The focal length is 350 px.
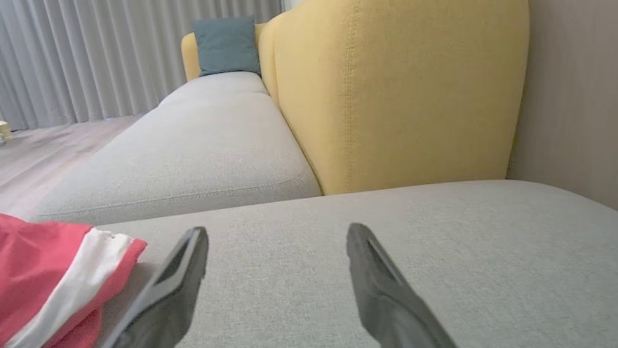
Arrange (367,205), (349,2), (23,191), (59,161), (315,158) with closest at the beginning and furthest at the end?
(367,205)
(349,2)
(315,158)
(23,191)
(59,161)

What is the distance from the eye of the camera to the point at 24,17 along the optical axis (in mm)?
3072

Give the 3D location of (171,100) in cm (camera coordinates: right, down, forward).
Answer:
(-65.2, -34.9, 162.0)

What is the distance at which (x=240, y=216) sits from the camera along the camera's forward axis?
413mm

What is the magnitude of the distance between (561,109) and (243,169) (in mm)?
512

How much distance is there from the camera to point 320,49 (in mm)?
616

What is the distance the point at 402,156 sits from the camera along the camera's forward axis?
22.80 inches

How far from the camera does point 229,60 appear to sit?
262.4 centimetres

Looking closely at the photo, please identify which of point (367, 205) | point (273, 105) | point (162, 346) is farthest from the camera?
point (273, 105)

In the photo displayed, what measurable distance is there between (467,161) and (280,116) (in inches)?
26.26

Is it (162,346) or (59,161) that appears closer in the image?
(162,346)

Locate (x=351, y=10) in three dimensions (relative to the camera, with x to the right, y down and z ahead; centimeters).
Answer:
(6.0, -23.3, 52.8)

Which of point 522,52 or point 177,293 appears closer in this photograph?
point 177,293

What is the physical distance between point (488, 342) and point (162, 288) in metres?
0.224

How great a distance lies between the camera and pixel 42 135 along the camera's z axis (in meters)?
3.012

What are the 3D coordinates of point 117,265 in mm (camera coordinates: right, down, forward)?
(-148, 70, 248)

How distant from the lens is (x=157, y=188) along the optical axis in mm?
609

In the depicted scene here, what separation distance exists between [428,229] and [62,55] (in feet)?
13.199

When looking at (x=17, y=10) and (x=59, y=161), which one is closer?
(x=59, y=161)

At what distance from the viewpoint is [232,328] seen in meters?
0.233

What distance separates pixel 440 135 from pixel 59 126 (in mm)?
3956

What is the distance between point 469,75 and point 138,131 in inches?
33.51

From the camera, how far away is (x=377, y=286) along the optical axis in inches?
3.21
